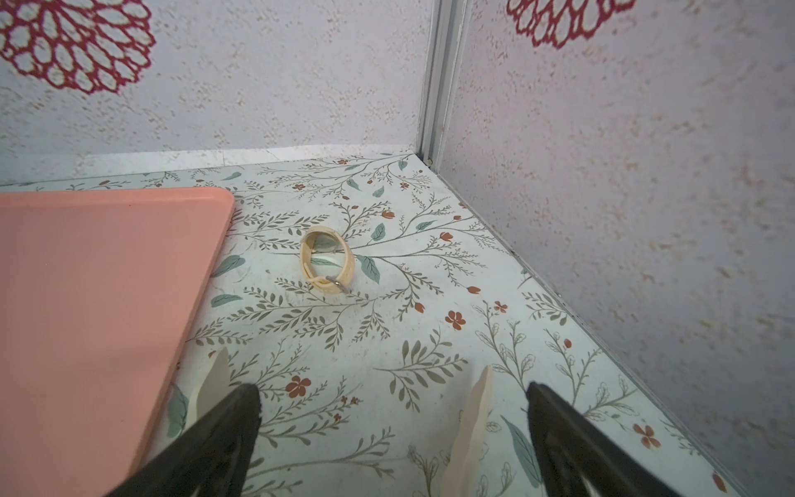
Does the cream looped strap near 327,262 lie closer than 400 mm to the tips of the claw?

yes

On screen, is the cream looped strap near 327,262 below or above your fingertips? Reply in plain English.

In the picture, the cream looped strap near 327,262 is above the fingertips.

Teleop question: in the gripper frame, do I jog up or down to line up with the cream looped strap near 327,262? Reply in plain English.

You'd move down.

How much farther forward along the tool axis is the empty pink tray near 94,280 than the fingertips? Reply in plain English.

Approximately 126 mm.

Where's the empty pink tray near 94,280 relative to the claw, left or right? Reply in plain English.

I'm going with left.

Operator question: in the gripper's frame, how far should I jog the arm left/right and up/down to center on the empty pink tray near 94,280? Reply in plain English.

The gripper should go 238 mm to the left and 38 mm down.

